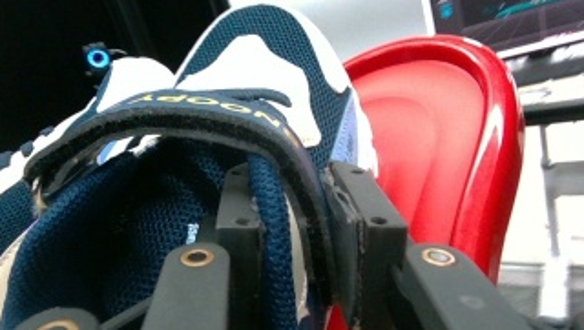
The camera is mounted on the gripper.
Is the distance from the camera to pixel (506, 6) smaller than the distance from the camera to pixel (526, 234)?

Yes.

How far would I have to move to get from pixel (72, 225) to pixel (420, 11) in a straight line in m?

Approximately 1.49 m.

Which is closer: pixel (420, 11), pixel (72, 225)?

Pixel (72, 225).

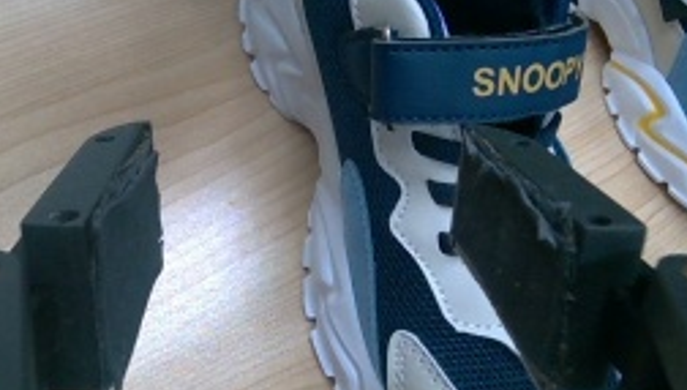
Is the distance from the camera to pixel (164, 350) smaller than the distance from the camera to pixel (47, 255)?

No.

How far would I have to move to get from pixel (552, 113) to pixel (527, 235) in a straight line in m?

Approximately 0.09 m.

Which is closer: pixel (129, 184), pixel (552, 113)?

Pixel (129, 184).

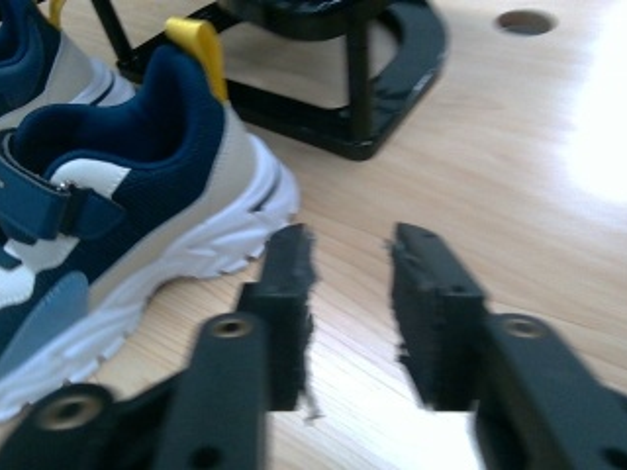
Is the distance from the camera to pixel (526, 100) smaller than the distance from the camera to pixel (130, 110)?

No.

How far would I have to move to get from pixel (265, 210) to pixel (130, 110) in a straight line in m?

Approximately 0.08 m.

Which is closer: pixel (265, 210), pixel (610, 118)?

Pixel (265, 210).

